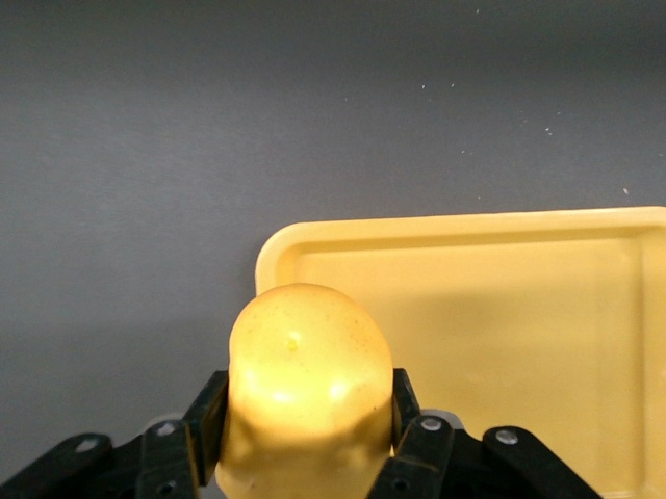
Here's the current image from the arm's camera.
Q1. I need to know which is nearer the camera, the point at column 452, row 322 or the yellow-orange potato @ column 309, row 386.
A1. Should be the yellow-orange potato @ column 309, row 386.

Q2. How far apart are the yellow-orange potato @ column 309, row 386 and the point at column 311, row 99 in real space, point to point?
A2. That's roughly 251 millimetres.

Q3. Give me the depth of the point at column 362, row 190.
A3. It's about 320 millimetres away.

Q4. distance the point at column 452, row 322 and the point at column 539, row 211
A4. Best guess: 115 millimetres.

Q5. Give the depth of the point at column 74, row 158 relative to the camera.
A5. Somewhere near 313 millimetres.

